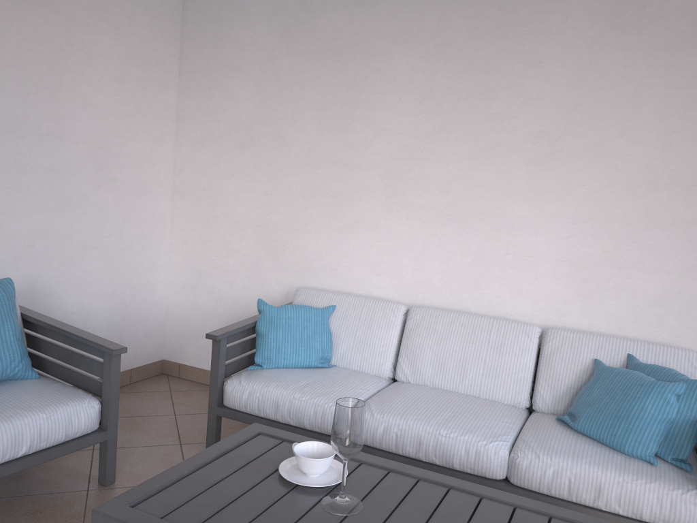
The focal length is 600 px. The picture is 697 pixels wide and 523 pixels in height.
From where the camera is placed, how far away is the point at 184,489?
1.62 meters

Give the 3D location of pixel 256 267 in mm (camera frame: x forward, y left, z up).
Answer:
(3699, 565, -35)

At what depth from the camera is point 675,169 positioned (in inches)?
107

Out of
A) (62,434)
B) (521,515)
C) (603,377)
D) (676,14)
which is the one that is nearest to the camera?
(521,515)

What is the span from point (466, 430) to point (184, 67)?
9.25 ft

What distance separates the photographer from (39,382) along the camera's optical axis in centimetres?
251

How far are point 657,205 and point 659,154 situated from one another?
0.76ft

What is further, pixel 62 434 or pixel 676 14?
pixel 676 14

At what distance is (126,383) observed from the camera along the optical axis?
377 centimetres

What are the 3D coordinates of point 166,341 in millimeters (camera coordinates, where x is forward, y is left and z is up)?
(4037, 1218, -535)

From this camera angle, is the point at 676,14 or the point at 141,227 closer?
the point at 676,14

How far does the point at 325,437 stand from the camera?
2627 millimetres

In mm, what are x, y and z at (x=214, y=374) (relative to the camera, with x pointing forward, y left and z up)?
(2861, 634, -534)

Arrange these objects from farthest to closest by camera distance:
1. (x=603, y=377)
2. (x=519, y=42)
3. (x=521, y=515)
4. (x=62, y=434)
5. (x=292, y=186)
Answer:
(x=292, y=186) → (x=519, y=42) → (x=603, y=377) → (x=62, y=434) → (x=521, y=515)

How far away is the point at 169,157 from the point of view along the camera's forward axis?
3872 millimetres

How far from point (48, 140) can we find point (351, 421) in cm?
239

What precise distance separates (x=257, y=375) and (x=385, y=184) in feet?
4.05

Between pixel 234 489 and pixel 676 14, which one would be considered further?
pixel 676 14

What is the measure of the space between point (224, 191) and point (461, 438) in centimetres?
217

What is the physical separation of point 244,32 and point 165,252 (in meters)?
1.48

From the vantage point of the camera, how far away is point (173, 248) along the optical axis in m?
3.96

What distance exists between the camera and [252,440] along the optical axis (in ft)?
6.51

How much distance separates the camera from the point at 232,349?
2.99 meters
